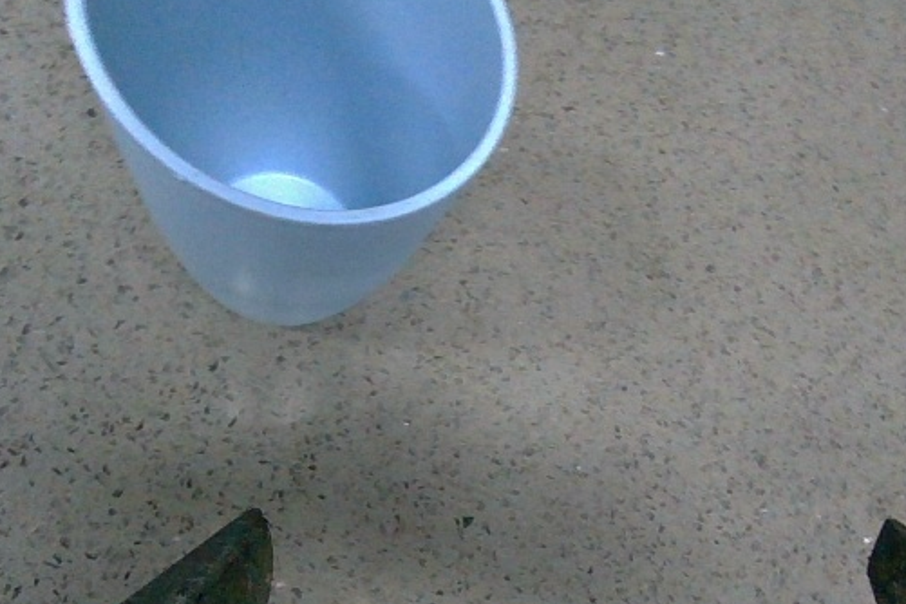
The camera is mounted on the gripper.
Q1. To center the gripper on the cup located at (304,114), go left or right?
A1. Hmm, left.

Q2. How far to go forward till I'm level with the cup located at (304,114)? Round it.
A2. 5 inches along the approach axis.

